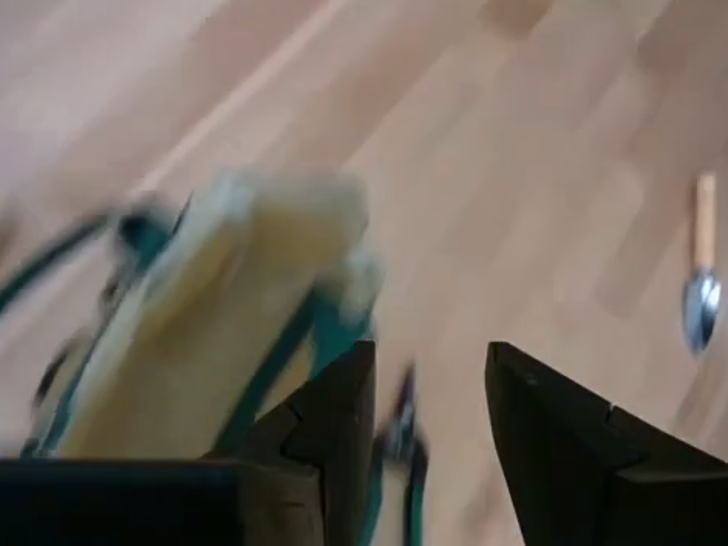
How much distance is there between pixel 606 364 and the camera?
44.0cm

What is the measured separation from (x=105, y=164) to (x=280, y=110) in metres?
0.126

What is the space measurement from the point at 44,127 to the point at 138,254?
100 mm

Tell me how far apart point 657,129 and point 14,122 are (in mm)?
547

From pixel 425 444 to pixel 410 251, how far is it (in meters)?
0.148

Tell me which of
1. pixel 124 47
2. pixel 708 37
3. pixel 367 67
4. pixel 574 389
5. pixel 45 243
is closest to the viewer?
pixel 574 389

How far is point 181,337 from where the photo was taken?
1.109 ft

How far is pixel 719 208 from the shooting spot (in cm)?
50.5

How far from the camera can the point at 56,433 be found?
12.22 inches

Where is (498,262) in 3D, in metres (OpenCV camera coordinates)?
(0.114, -0.009, 0.419)

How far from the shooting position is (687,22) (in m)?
0.522

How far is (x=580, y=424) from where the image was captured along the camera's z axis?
6.7cm

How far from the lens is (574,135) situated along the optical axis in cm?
45.9

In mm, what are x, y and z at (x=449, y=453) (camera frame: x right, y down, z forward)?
(66, 140, 385)

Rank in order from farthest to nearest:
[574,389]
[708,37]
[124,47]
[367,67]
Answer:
[708,37] → [367,67] → [124,47] → [574,389]

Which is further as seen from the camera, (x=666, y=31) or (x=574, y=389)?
(x=666, y=31)

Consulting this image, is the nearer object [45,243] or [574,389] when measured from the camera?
[574,389]

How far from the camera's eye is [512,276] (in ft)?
1.381

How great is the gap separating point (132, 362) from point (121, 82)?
0.189m

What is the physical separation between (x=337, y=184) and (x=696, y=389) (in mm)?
396

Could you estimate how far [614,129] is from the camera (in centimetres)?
47.4

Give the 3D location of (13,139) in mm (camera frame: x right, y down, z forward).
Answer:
(-221, -84, 322)

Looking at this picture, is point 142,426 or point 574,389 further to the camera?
point 142,426
